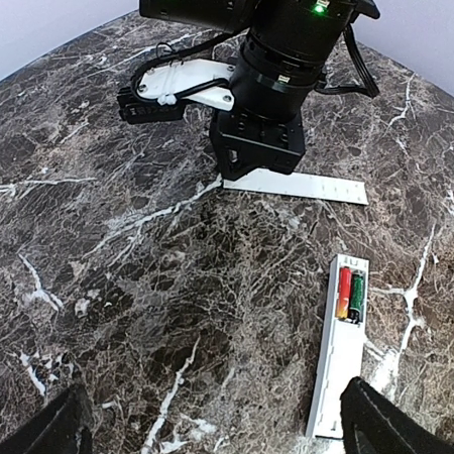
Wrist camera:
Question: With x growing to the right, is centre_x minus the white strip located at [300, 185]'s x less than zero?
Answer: Yes.

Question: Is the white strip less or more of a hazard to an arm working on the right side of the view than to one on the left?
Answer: More.

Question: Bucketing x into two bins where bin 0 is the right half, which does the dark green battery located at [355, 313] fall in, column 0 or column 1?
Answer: Column 0.

